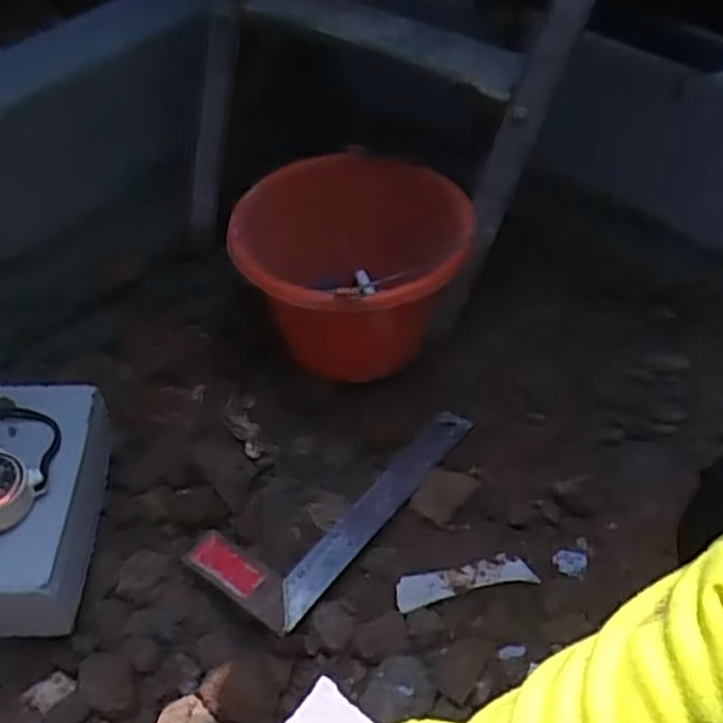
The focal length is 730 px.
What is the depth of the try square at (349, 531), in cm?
71.2
